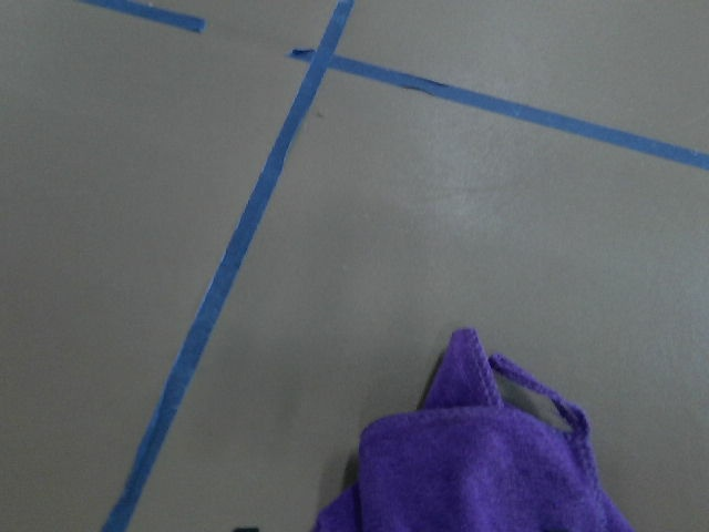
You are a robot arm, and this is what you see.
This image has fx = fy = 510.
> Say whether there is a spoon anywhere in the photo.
No, there is no spoon.
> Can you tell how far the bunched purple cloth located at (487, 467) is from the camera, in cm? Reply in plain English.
The distance from the camera to the bunched purple cloth located at (487, 467) is 18.3 cm.
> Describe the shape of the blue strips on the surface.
They are long, thin and mostly straight.
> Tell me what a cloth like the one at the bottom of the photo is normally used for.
It is normally used for wiping or drying things.
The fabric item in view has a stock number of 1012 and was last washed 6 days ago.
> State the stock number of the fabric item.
Stock number 1012.
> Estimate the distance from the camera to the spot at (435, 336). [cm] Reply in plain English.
The camera sees the spot at (435, 336) at a depth of 23.4 cm.
